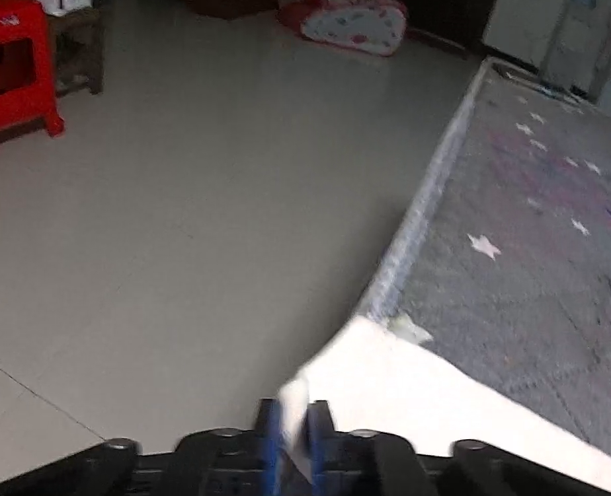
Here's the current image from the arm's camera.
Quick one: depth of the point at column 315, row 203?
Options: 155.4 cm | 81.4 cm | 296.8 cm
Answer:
155.4 cm
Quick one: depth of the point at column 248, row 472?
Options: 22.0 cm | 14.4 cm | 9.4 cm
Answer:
9.4 cm
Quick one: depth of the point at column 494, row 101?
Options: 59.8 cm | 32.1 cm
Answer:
59.8 cm
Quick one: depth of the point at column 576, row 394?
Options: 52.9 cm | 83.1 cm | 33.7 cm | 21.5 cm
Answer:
21.5 cm
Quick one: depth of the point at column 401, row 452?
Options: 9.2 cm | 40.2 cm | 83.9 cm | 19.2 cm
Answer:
9.2 cm
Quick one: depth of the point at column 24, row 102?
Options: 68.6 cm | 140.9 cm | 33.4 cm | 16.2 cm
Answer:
140.9 cm
